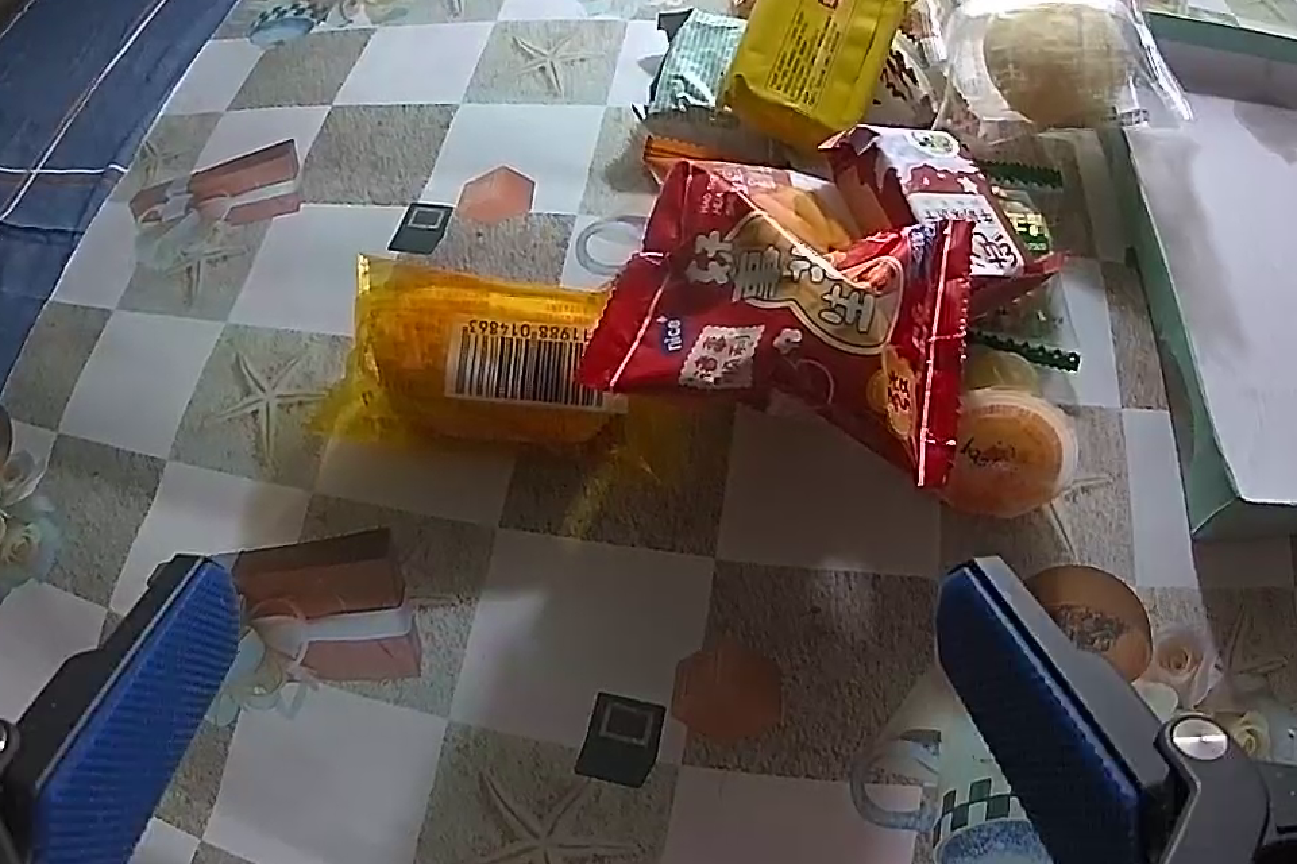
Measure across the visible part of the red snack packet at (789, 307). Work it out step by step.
Actual size ~ 8.8 cm
Endpoints: (631, 259), (961, 360)
Apparent size = sqrt((961 - 631)**2 + (360 - 259)**2) = 345 px
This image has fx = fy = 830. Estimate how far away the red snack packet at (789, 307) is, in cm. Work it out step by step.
Distance from the camera = focal length * actual size / apparent size = 830 * 8.8 / 345 = 21.2 cm
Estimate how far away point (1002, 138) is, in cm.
27.9
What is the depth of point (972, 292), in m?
0.210
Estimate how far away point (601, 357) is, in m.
0.203
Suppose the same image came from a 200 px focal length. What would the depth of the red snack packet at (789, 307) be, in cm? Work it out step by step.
Distance from the camera = focal length * actual size / apparent size = 200 * 8.8 / 345 = 5.1 cm
